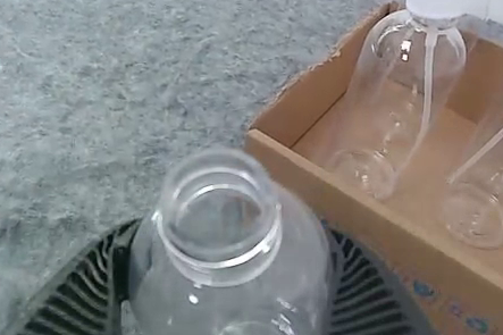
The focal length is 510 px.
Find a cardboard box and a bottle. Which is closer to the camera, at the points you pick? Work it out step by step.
Cardboard box: at (502, 304), depth: about 18.5 cm
Bottle: at (232, 266), depth: about 10.4 cm
Compare the depths: 10.4 < 18.5
Closer: bottle
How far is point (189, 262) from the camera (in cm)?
10.4
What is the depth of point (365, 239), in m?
0.211
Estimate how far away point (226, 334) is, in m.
0.111
